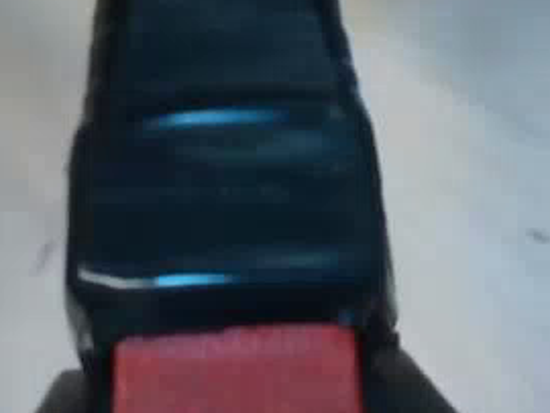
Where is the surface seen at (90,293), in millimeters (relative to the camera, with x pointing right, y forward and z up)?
(-14, 96, -7)

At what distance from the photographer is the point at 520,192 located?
28.9cm

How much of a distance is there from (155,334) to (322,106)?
2.4cm

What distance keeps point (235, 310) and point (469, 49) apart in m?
0.22

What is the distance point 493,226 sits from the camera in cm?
28.5

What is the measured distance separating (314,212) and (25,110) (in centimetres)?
20.3

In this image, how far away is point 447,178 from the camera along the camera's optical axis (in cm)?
28.9

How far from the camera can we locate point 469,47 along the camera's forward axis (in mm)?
303

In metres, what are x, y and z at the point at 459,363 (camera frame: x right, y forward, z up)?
(0.040, 0.273, -0.034)

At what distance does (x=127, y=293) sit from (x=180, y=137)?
0.54 inches

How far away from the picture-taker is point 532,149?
29.3 centimetres

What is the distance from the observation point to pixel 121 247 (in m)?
0.10

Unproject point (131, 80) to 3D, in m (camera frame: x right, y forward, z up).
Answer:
(-0.012, 0.104, 0.011)

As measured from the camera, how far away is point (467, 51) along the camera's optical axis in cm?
30.2

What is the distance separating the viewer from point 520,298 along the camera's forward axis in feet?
0.92

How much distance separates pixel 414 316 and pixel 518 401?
0.092ft

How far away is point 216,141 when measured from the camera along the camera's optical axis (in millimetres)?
101
